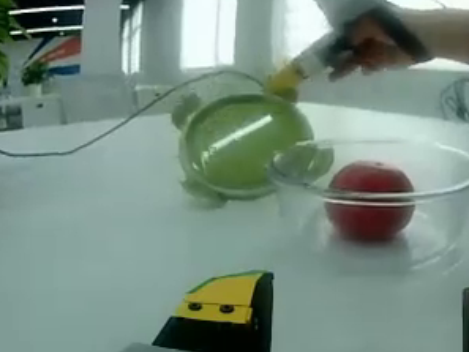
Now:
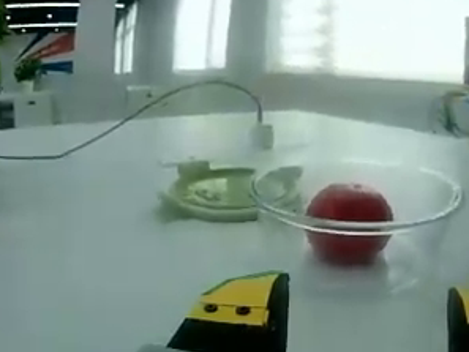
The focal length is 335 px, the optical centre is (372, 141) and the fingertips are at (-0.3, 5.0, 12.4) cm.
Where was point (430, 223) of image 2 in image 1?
[453, 194]
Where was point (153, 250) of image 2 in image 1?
[164, 238]
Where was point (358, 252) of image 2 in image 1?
[379, 226]
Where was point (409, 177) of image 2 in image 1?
[428, 154]
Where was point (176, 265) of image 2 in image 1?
[188, 251]
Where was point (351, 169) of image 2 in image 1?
[369, 148]
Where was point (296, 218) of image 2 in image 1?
[317, 192]
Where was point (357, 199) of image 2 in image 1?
[378, 175]
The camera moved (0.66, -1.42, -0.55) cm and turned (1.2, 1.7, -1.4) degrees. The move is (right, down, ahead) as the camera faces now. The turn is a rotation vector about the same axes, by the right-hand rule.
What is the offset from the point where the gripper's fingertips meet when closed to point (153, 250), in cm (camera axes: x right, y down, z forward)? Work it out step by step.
In image 1: (164, 238)
Lens distortion: too large to triangulate
Depth by eye ≈ 23.2 cm
Right of the camera ≈ -18.9 cm
Down from the camera ≈ 9.4 cm
Offset = (right, down, depth) - fingertips = (-18.9, 9.4, 23.2) - (-0.3, 5.0, 12.4) = (-18.6, 4.4, 10.8) cm
Between the fingers? no
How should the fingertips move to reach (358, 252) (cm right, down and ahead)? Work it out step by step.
In image 1: (379, 226)
Lens distortion: too large to triangulate
Depth by eye ≈ 25.1 cm
Right of the camera ≈ -1.1 cm
Down from the camera ≈ 8.7 cm
Offset = (right, down, depth) - fingertips = (-1.1, 8.7, 25.1) - (-0.3, 5.0, 12.4) = (-0.8, 3.7, 12.7) cm
Between the fingers? no
